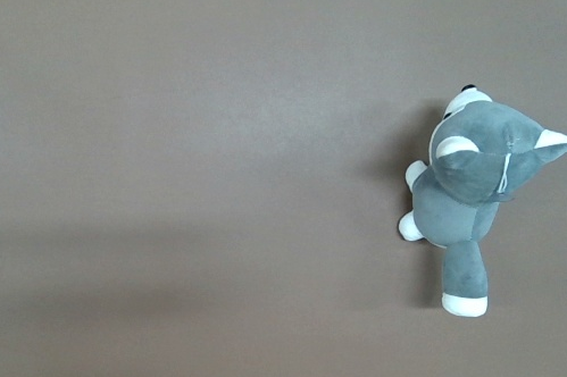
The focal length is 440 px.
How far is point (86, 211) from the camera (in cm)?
61.8
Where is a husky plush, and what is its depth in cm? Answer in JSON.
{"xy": [489, 149], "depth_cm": 46.0}
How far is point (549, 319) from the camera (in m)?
0.66
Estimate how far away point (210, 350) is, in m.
0.66
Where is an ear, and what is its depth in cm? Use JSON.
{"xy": [551, 145], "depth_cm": 46.2}
